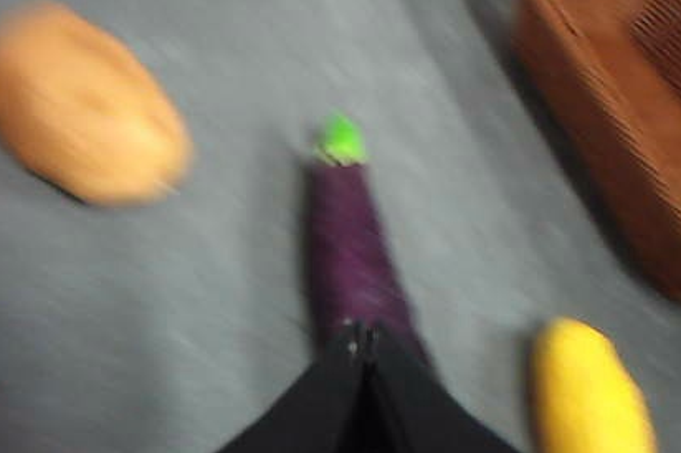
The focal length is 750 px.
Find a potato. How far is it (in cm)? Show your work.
Location: (66, 95)
Edges: (20, 160), (136, 61)
Apparent span = √((136 - 20)² + (160 - 61)²) = 153 px
Actual span ≈ 6.1 cm
Depth = focal length · actual span / apparent span = 750 · 6.1 / 153 = 29.9 cm
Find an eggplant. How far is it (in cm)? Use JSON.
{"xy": [354, 281], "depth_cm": 31.4}
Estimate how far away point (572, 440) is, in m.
0.32
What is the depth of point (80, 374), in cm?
27.5
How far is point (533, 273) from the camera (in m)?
0.41
